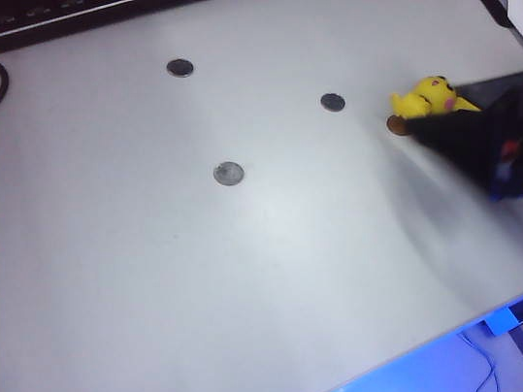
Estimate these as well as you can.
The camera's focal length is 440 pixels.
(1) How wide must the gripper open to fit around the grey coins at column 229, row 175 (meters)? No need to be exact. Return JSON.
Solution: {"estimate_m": 0.02}
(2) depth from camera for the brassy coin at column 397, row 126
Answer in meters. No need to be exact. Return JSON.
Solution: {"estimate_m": 0.33}
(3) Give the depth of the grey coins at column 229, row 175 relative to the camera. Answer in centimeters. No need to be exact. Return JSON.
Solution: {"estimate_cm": 28}
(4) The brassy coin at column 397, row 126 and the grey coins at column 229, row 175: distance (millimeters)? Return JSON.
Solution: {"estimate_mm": 132}
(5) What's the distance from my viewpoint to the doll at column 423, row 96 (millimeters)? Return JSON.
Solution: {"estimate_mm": 318}
